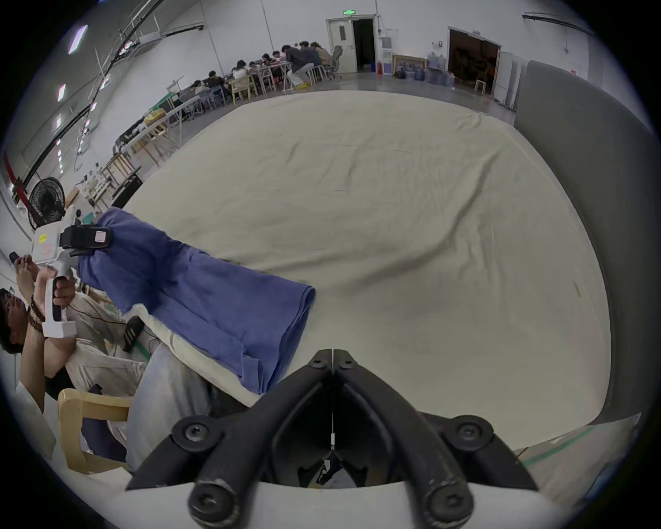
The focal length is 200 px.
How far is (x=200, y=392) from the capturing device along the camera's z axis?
26.3 centimetres

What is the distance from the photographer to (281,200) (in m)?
0.402

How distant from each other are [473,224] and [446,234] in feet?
0.258

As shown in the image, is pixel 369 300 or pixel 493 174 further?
pixel 493 174

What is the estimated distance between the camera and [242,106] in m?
1.109

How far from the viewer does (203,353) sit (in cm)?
25.2

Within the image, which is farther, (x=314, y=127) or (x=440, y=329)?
(x=314, y=127)

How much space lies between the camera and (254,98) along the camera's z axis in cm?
354.2

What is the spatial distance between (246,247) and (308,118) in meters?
0.648

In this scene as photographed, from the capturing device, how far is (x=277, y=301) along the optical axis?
275 mm

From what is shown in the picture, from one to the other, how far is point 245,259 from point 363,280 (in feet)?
0.686

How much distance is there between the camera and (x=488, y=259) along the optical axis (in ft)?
0.898

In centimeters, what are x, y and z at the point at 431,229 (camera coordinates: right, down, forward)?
(17.8, -6.1, 31.7)

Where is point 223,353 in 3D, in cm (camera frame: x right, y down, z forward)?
(-15.5, 12.8, 24.0)

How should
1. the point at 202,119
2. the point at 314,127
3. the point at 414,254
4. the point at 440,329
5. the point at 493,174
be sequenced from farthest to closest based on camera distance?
the point at 202,119
the point at 314,127
the point at 493,174
the point at 414,254
the point at 440,329

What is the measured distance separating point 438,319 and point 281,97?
4.997 ft

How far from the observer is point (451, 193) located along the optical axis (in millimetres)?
360

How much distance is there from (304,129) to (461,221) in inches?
23.83

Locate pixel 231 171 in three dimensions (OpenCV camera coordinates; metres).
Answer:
(-0.301, -0.283, 0.512)

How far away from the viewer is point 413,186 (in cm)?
38.1

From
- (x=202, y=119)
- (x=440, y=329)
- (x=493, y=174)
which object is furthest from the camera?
(x=202, y=119)

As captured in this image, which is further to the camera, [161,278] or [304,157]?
[304,157]

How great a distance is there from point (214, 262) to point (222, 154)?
555 mm
